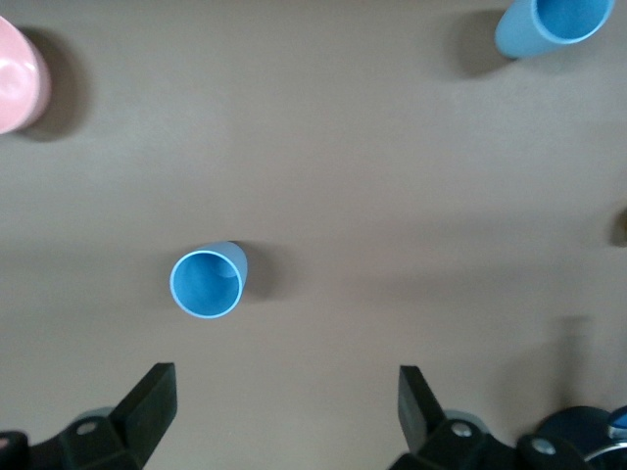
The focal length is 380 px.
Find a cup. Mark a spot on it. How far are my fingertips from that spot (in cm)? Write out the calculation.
Where the fingertips would meet: pixel (291, 374), depth ≈ 16.4 cm
Cup: pixel (208, 278), depth ≈ 49.0 cm
Ahead = object depth − fingertip depth = 49.0 − 16.4 = 32.6 cm
Right of the fingertips ≈ -12.9 cm
Down from the fingertips ≈ -0.5 cm
Straight-line distance = √(ahead² + right² + down²) = √(32.6² + (-12.9)² + (-0.5)²) = 35.1 cm
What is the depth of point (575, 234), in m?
0.518
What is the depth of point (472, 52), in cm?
46.9
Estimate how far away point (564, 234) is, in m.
0.518
